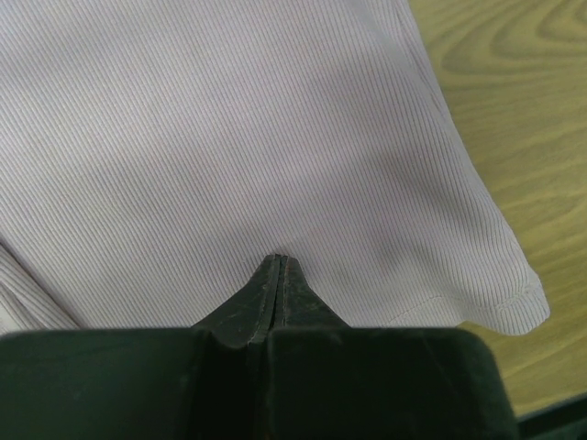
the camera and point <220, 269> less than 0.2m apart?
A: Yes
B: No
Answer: A
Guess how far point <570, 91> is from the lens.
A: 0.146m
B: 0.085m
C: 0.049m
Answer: A
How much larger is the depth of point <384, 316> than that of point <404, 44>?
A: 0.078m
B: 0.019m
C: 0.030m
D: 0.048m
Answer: C
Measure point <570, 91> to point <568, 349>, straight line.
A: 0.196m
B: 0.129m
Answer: B
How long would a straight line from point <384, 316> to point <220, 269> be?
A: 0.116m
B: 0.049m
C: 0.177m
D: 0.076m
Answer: D
